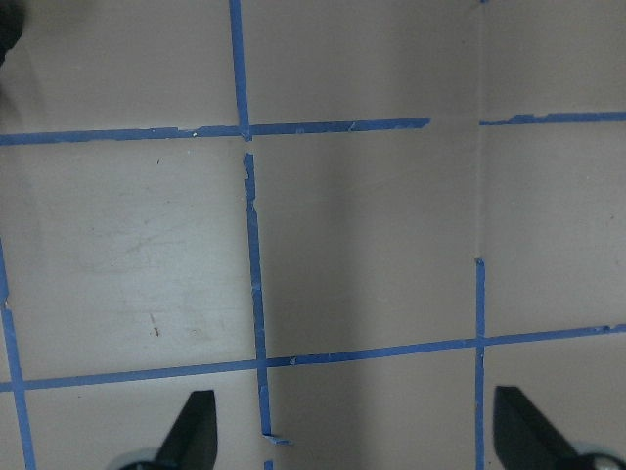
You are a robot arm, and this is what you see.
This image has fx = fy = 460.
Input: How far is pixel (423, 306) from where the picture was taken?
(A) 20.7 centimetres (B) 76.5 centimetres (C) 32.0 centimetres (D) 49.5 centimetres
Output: (D) 49.5 centimetres
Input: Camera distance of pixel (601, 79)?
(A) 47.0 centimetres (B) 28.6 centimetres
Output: (A) 47.0 centimetres
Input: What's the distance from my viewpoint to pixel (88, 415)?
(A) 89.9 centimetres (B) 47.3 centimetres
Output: (B) 47.3 centimetres
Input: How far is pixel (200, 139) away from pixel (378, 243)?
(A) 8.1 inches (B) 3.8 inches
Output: (A) 8.1 inches
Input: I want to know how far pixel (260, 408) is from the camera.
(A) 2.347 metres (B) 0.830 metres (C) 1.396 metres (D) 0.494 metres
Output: (D) 0.494 metres
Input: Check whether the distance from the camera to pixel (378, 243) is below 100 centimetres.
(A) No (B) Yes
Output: (B) Yes
